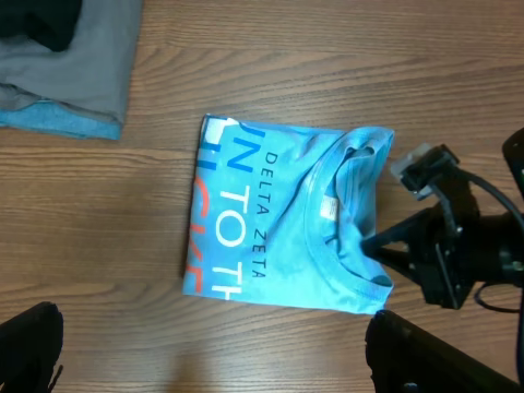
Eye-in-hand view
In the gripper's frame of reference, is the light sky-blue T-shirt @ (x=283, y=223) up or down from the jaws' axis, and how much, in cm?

12.5 centimetres down

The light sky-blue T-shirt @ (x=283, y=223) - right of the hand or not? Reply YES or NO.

YES

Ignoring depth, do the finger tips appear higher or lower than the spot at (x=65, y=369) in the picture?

higher

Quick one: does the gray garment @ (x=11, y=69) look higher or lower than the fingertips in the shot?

higher

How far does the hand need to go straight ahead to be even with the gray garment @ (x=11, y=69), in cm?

approx. 29.0 centimetres

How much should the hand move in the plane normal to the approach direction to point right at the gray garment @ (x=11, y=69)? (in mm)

200 millimetres to the left, 34 millimetres up

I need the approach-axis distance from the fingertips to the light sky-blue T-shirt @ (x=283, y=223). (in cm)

approx. 26.8 centimetres

